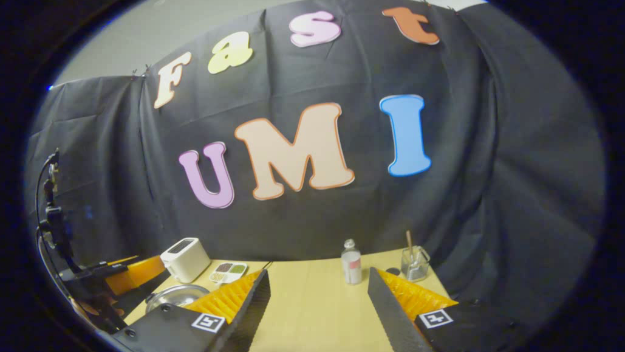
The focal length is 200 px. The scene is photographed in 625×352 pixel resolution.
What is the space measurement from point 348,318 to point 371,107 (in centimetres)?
69.0

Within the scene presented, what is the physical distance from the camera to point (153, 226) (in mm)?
807

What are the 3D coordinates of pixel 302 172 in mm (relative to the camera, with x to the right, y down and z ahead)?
(-35, -14, 661)

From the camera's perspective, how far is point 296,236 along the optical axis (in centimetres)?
72.2

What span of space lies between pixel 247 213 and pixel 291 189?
0.731 ft

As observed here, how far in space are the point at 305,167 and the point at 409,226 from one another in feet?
1.503

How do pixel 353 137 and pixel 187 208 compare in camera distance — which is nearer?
pixel 353 137

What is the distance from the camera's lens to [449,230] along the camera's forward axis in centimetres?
63.5

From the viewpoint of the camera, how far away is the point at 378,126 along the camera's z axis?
0.588m

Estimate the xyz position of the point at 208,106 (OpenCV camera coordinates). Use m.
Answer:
(-0.407, -0.317, 0.646)

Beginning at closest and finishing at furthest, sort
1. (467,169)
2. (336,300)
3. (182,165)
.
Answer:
1. (336,300)
2. (467,169)
3. (182,165)

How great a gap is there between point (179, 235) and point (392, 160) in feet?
3.381

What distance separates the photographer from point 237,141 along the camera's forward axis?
0.664 metres

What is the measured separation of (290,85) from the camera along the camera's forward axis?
59.5cm

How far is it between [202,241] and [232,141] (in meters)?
0.570

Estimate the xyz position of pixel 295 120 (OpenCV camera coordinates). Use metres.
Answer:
(-0.057, -0.209, 0.622)

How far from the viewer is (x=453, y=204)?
612mm

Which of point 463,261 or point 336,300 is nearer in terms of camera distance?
point 336,300

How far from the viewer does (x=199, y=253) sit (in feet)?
2.333

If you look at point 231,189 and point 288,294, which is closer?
point 288,294

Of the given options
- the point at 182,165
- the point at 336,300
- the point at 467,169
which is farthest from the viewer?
the point at 182,165

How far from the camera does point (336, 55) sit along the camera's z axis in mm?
546

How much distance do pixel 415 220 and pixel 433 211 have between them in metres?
0.080
